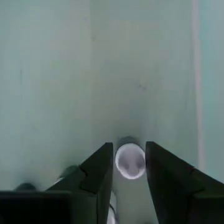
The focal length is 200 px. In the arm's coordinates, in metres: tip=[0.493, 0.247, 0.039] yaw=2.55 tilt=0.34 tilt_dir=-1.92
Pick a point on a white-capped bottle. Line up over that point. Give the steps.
White-capped bottle: pixel (129, 160)
Going straight down, the gripper lands at: (129, 149)
Gap right in the image ≈ 0.000 m
Gap up in the image ≈ -0.005 m
Image right, in the arm's axes = (cos(yaw), sin(yaw)) = (cos(2.55), sin(2.55)) = (-0.830, 0.558)
Image up, in the arm's axes = (-sin(yaw), cos(yaw)) = (-0.558, -0.830)
Move = gap right · image right + gap up · image up = 0.000 · (-0.830, 0.558) + (-0.005) · (-0.558, -0.830) = (0.003, 0.004) m
Target = tip + move = (0.493, 0.247) + (0.003, 0.004) = (0.496, 0.251) m
Distance to move = √(0.003² + 0.004²) = 0.005 m
Lined up before the move (within 0.02 m)? 0.005 < 0.02, so yes
